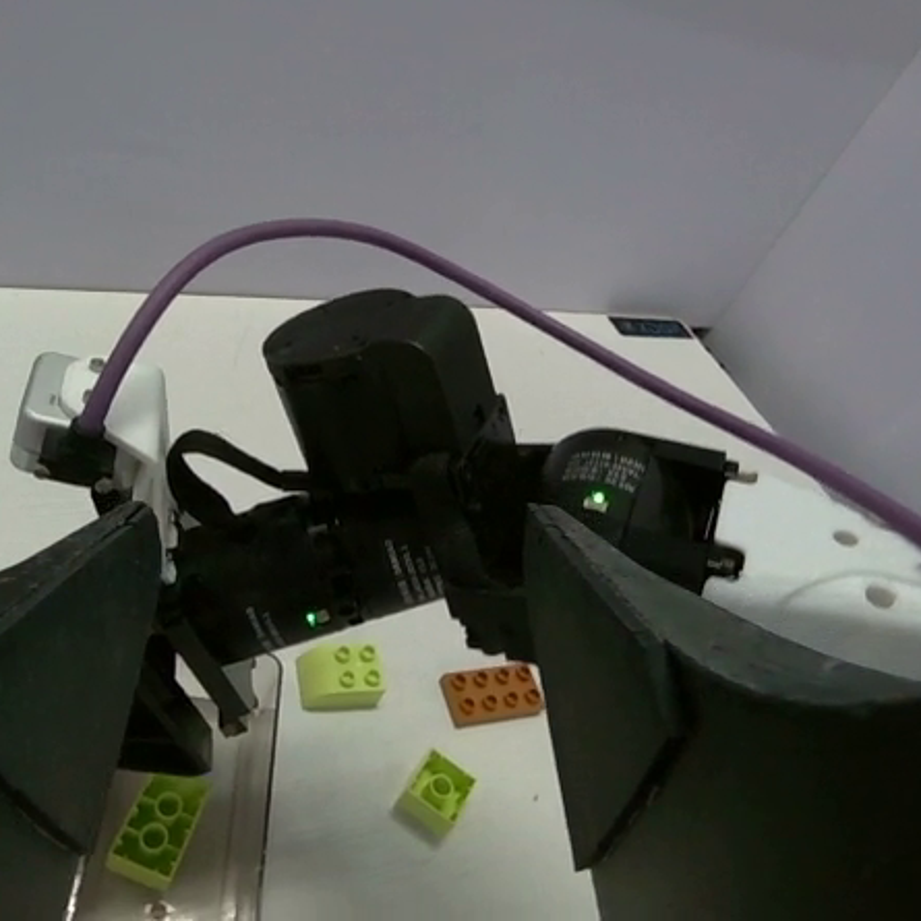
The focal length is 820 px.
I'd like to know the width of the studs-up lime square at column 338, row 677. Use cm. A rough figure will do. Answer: 5 cm
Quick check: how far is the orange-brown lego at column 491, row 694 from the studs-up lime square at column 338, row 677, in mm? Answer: 102 mm
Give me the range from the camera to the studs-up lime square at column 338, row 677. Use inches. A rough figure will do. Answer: 19 in
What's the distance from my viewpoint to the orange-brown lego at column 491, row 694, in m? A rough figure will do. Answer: 0.51 m
